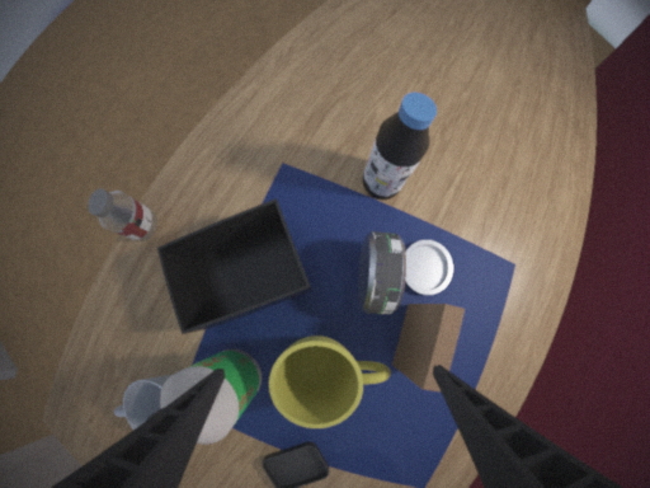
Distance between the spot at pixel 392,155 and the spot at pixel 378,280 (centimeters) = 11.4
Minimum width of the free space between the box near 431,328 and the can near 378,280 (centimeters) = 2.6
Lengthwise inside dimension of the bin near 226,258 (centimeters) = 12.6
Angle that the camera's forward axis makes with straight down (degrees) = 11
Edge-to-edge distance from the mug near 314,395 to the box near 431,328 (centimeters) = 1.7
